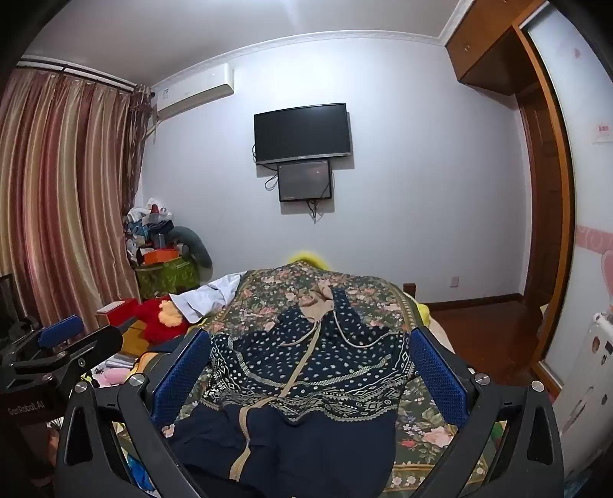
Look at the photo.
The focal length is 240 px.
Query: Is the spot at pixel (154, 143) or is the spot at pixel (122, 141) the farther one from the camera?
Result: The spot at pixel (154, 143).
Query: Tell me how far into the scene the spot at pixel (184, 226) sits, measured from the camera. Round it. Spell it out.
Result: One hundred eighty centimetres.
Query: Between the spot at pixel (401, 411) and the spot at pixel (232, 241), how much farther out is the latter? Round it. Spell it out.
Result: One hundred sixty-three centimetres.
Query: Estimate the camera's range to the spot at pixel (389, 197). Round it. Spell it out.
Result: One hundred seventy-one centimetres.
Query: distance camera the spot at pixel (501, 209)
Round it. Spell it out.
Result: One hundred fifty-six centimetres.
